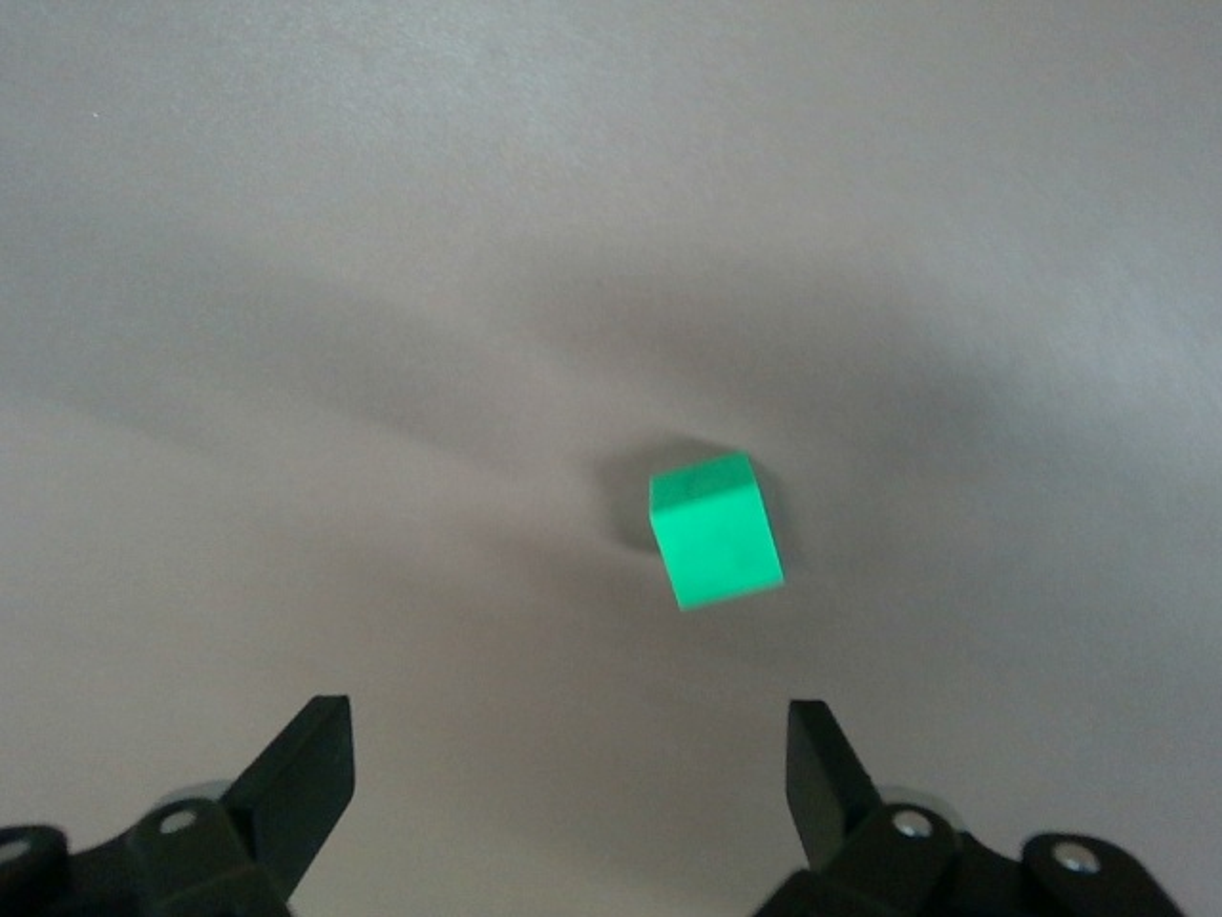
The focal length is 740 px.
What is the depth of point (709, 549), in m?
0.22
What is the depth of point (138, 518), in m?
0.27
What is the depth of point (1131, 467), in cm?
24.1
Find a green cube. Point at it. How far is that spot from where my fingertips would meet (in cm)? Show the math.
Where the fingertips would meet: at (570, 746), depth ≈ 16.4 cm
Green cube: at (707, 507), depth ≈ 22.0 cm
Forward = object depth − fingertip depth = 22.0 − 16.4 = 5.6 cm
Right of the fingertips ≈ 3.7 cm
Down from the fingertips ≈ -5.0 cm
Straight-line distance = √(forward² + right² + down²) = √(5.6² + 3.7² + (-5.0)²) = 8.4 cm
